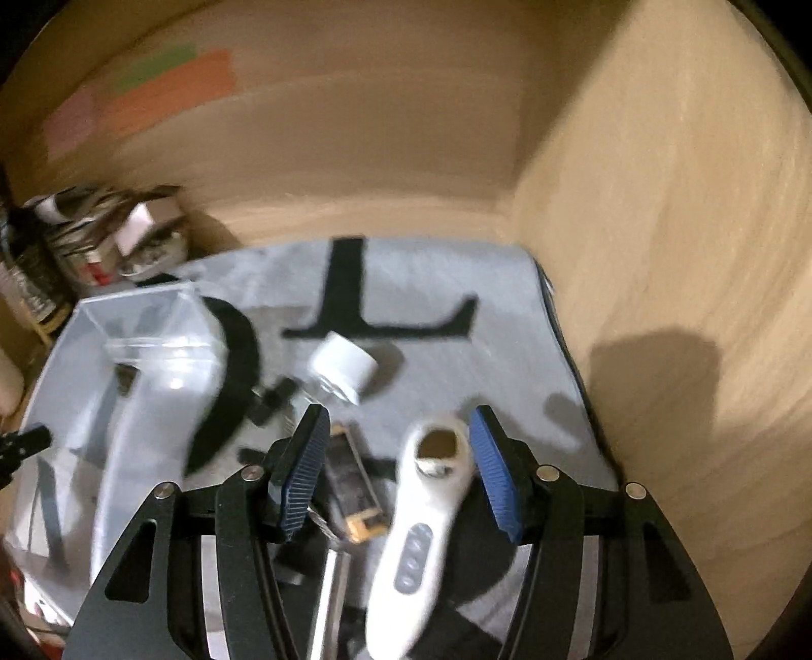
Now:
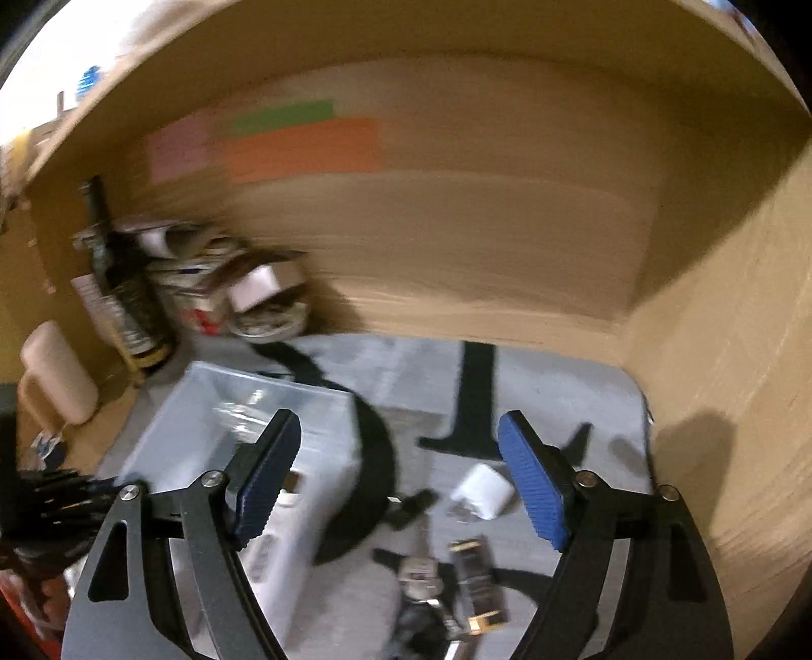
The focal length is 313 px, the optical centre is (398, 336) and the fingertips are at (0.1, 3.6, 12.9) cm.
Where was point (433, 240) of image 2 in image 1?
[291, 146]
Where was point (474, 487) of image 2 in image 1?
[337, 368]
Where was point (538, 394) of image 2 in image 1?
[413, 273]
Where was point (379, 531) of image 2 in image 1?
[244, 429]
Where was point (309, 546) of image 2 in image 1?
[180, 457]
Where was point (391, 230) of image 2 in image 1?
[252, 145]
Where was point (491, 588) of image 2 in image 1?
[366, 482]
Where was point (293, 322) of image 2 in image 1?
[170, 251]
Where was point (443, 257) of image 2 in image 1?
[303, 159]
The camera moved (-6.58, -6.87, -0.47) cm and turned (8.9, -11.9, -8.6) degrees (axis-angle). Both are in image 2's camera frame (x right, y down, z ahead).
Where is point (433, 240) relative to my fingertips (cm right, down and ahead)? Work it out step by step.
Match in image 1: (291, 146)
Lens distortion: too large to triangulate
Estimated depth ≈ 34.1 cm
Right of the camera ≈ 3.9 cm
Down from the camera ≈ -10.8 cm
From the fingertips = (right, down, depth) − fingertips = (3.9, -10.8, 34.1) − (0.1, 3.6, 12.9) = (3.8, -14.4, 21.2) cm
Is that point where the fingertips would close? no
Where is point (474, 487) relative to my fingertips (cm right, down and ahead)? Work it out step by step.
Match in image 1: (337, 368)
Lens distortion: too large to triangulate
Estimated depth ≈ 20.8 cm
Right of the camera ≈ 5.6 cm
Down from the camera ≈ 11.2 cm
From the fingertips = (right, down, depth) − fingertips = (5.6, 11.2, 20.8) − (0.1, 3.6, 12.9) = (5.5, 7.6, 7.9) cm
Is that point where the fingertips would close? no
